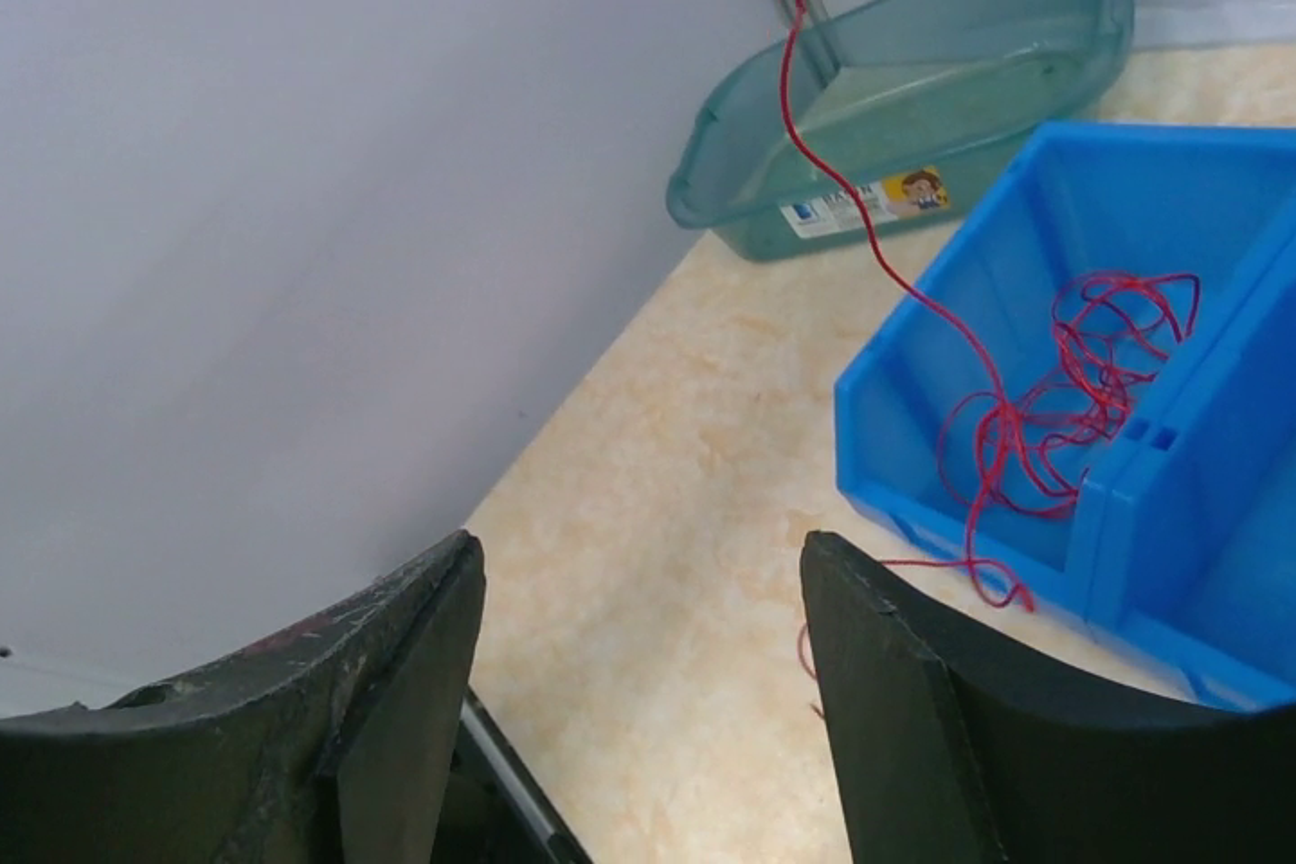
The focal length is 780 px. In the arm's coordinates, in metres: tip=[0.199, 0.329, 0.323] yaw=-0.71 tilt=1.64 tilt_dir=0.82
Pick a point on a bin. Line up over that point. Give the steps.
Bin: pixel (1199, 132)
Where the gripper would land: below the picture
Offset right in the picture: about 0.206 m
Offset up in the picture: about 0.287 m
Picture right, in the arm's axes = (cos(yaw), sin(yaw)) = (cos(-0.71), sin(-0.71)) = (0.758, -0.652)
Picture up, in the arm's axes = (-sin(yaw), cos(yaw)) = (0.652, 0.758)
Move = offset right * picture right + offset up * picture up = 0.206 * (0.758, -0.652) + 0.287 * (0.652, 0.758) = (0.343, 0.083) m
Goal = tip + move = (0.199, 0.329) + (0.343, 0.083) = (0.542, 0.412) m
Length of the move = sqrt(0.343^2 + 0.083^2) = 0.353 m
Lined up already (within 0.02 m)? 0.353 >= 0.02, so no
